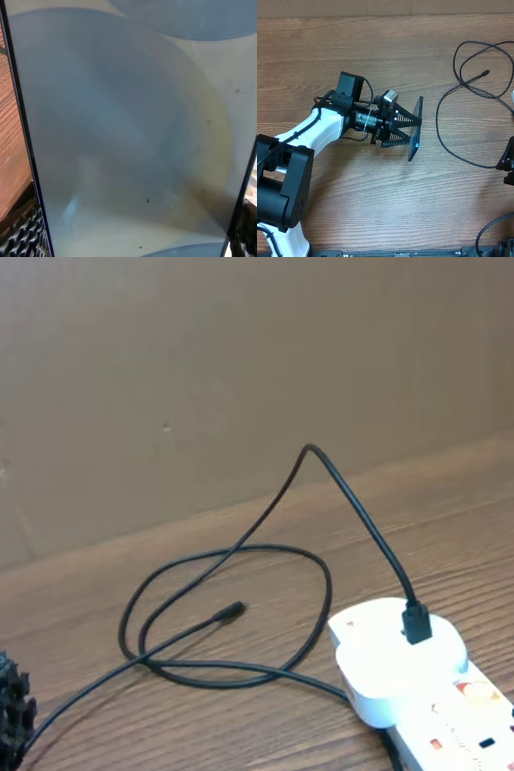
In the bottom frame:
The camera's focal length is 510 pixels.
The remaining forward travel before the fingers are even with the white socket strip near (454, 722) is 12 centimetres.
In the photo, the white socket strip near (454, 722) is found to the right of the gripper.
